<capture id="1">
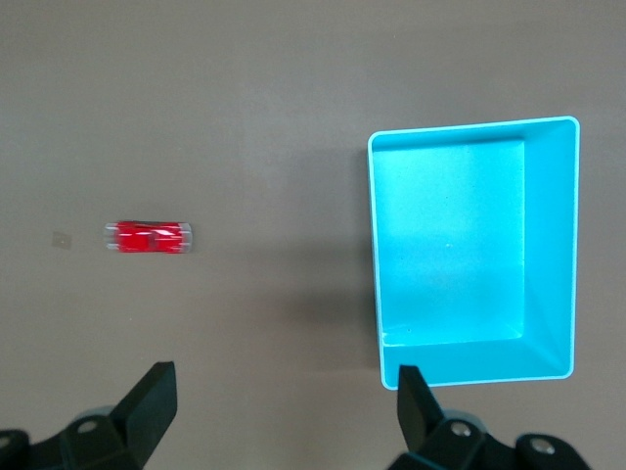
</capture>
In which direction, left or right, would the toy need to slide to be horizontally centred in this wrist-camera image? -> right
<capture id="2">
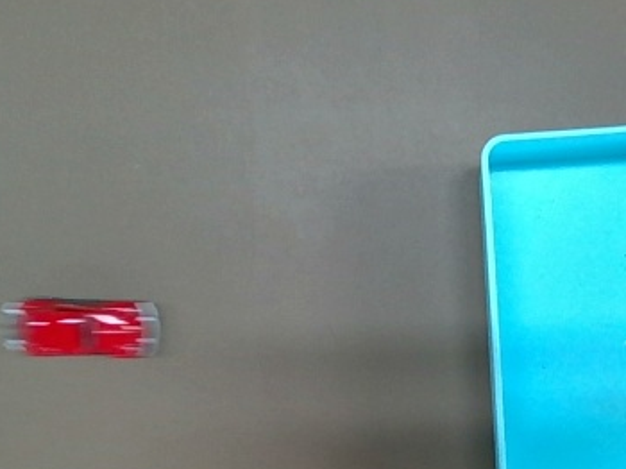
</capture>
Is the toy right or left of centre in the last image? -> left
